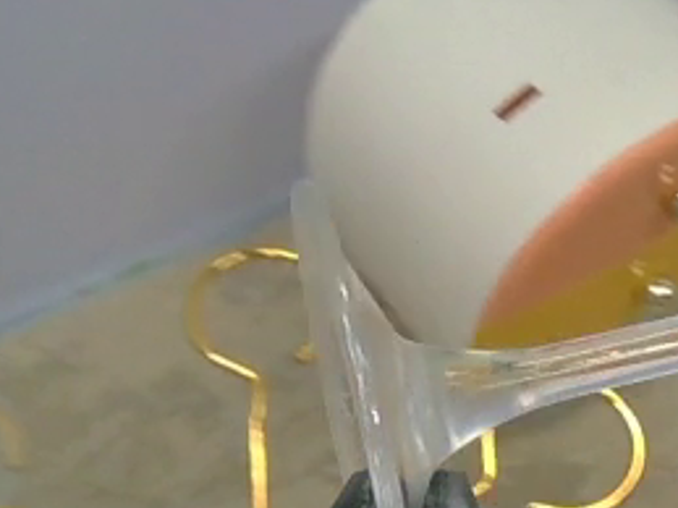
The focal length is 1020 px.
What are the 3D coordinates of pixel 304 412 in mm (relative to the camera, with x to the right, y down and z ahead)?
(-20, 101, 649)

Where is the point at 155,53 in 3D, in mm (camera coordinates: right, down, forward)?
(-103, -114, 612)

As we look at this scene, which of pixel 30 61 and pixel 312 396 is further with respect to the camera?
pixel 312 396

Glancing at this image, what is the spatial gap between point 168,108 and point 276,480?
0.774ft

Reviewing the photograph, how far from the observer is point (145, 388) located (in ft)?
2.166

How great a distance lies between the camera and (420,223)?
19.99 inches

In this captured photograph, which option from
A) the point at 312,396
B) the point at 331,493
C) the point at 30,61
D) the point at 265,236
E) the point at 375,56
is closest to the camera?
the point at 375,56

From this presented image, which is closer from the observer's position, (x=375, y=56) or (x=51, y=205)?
(x=375, y=56)

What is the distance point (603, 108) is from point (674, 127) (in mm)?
33

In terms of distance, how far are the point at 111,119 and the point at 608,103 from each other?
0.308 m

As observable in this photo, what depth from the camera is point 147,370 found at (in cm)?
66.8

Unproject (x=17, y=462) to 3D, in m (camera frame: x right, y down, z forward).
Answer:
(-0.192, 0.126, 0.631)

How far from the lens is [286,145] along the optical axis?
724mm

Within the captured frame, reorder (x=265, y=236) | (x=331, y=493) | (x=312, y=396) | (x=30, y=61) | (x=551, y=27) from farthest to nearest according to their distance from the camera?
(x=265, y=236), (x=312, y=396), (x=331, y=493), (x=30, y=61), (x=551, y=27)

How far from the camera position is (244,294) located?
2.307ft

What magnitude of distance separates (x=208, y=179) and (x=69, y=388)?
0.165 m

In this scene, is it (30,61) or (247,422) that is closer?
(30,61)

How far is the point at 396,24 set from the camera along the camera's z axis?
52.2 centimetres

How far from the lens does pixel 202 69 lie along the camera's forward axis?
25.18 inches

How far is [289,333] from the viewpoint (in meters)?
0.684

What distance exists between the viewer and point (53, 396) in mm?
659

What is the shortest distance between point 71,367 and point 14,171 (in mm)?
131
